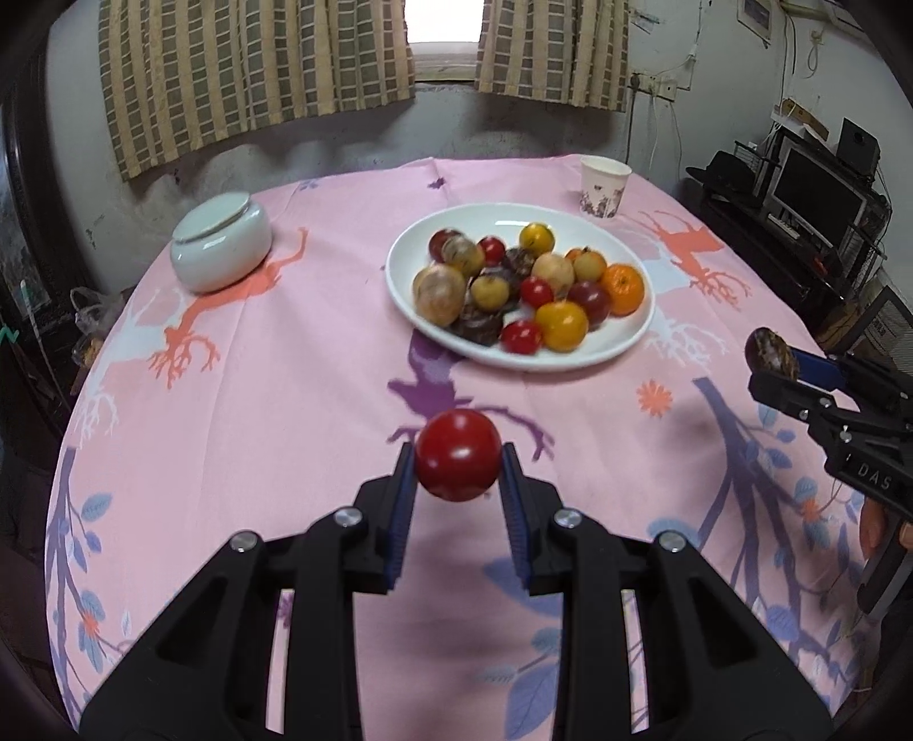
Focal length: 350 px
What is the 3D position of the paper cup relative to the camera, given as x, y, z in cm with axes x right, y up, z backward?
(19.0, 23.9, -37.6)

